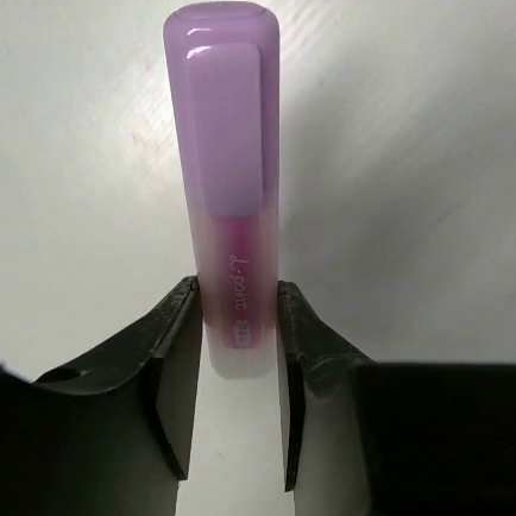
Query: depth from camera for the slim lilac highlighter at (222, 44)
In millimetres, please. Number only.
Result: 91
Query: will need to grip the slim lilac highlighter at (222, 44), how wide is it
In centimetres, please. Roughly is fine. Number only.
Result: 2
